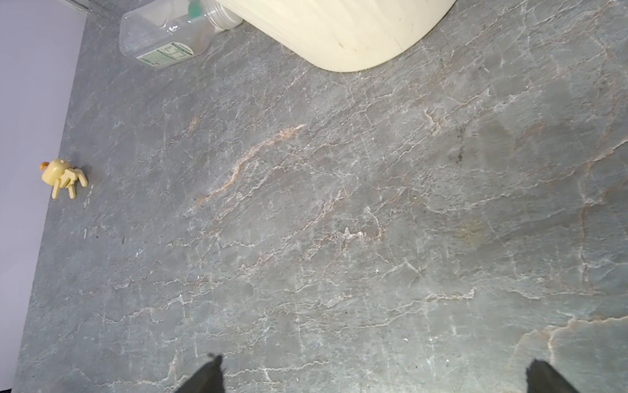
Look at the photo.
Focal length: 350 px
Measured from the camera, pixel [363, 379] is 26.4 cm away.
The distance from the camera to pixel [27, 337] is 67.0 cm.
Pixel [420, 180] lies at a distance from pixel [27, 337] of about 70.9 cm.
